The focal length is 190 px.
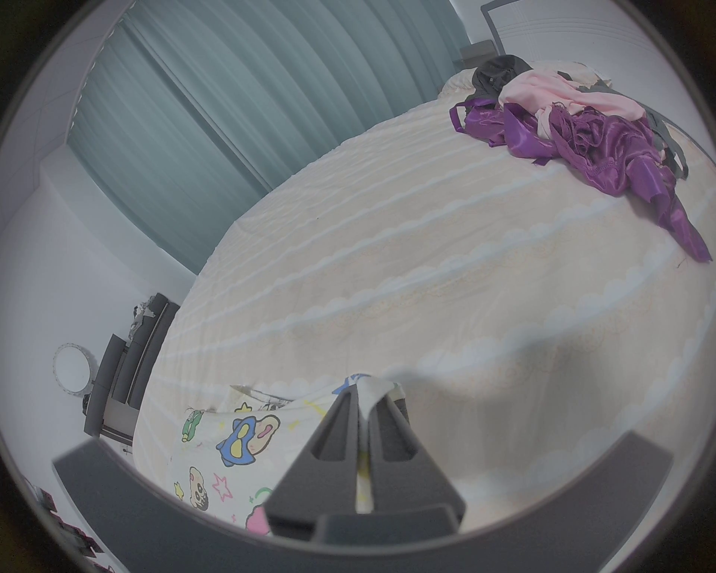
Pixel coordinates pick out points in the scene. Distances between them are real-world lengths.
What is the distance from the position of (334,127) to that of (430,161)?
3.655 ft

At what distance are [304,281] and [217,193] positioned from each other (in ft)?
5.332

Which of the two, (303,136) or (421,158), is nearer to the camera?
(421,158)

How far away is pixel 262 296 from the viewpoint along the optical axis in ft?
0.947

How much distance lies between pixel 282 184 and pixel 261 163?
43.0 centimetres

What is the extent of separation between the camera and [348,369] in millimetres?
143

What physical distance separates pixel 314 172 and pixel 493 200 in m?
0.722

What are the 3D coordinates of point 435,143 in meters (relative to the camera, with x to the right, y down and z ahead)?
(0.156, -0.288, 0.318)

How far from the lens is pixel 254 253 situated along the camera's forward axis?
446 millimetres

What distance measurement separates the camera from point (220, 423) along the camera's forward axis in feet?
0.395

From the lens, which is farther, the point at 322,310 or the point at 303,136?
the point at 303,136

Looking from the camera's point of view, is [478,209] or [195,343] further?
[195,343]

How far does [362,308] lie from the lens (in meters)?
0.172

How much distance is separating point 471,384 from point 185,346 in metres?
0.595

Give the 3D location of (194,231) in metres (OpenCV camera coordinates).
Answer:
(-1.561, -0.531, 1.466)

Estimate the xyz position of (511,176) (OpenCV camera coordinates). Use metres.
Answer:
(0.182, -0.131, 0.171)

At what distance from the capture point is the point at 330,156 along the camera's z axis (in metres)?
0.766

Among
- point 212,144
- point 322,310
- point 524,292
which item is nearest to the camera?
point 524,292

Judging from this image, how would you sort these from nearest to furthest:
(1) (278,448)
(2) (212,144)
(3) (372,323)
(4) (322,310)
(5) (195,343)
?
1. (1) (278,448)
2. (3) (372,323)
3. (4) (322,310)
4. (5) (195,343)
5. (2) (212,144)

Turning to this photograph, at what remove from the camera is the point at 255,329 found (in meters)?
0.244

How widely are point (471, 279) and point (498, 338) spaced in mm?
49

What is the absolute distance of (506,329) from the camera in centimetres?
10.2

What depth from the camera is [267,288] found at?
29.2 centimetres
